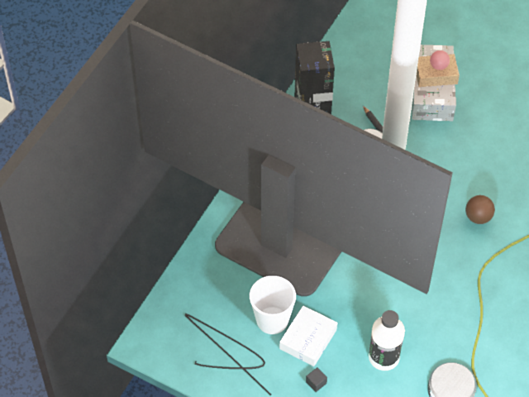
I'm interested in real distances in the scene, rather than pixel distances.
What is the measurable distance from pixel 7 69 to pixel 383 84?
1.12 meters

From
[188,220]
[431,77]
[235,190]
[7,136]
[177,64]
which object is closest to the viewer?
[177,64]

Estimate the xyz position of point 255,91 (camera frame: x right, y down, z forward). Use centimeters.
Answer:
(-1.5, -17.9, 234.2)

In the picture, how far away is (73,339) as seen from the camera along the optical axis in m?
2.81

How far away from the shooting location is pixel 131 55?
8.168 feet

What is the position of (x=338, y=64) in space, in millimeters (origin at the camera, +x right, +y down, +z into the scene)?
(156, -283, 2942)

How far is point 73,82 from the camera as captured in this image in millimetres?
2354

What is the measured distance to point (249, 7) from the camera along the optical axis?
2.95m

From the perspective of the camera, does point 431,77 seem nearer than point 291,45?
Yes

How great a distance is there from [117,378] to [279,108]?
42.00 inches

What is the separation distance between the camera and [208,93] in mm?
2428

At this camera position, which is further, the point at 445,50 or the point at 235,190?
the point at 445,50

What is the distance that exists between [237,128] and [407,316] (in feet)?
1.60

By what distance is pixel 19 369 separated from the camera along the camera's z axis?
10.786ft

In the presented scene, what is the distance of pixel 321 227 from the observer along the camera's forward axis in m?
2.56

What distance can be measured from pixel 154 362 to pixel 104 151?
39.6cm

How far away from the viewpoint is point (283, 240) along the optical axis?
8.586 feet
